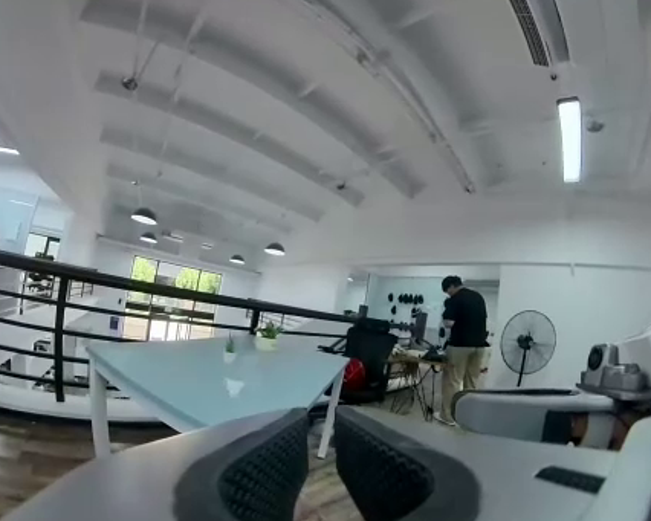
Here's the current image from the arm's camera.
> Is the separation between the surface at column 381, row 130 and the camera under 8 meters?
Yes
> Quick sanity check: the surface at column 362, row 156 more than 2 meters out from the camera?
Yes
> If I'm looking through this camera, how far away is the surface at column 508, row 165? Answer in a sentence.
It's 2.95 meters away.
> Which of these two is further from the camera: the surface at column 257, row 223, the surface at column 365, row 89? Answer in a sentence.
The surface at column 257, row 223 is the farther one.
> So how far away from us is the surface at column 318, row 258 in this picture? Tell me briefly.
Maybe 6.00 meters.
